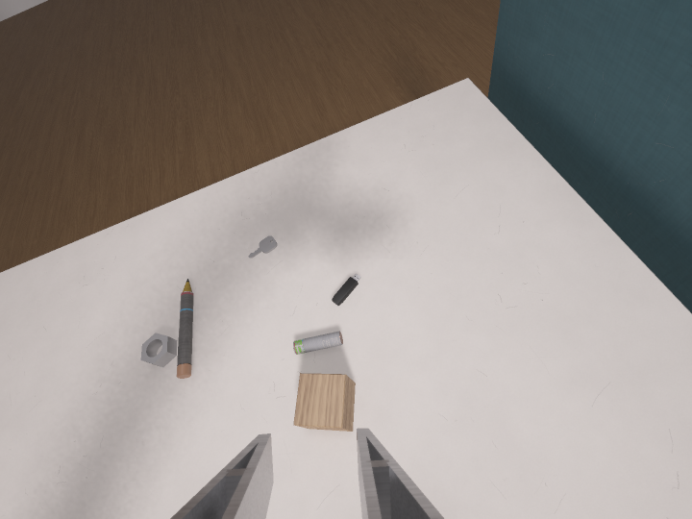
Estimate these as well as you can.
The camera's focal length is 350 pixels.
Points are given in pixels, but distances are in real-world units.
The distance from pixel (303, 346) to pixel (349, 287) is 3 in.
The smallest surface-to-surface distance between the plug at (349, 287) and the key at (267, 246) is 4 in.
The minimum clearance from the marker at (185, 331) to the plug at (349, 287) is 7 in.
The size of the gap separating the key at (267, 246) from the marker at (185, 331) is 3 in.
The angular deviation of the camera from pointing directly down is 32 degrees.
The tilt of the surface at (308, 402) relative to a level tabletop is 0 degrees.
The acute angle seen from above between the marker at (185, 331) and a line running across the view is 78 degrees.
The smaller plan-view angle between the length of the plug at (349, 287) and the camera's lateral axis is 49 degrees.
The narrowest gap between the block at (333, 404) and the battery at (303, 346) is 1 in.
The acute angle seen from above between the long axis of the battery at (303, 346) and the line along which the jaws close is 5 degrees.
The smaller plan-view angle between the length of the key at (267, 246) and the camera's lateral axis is 32 degrees.
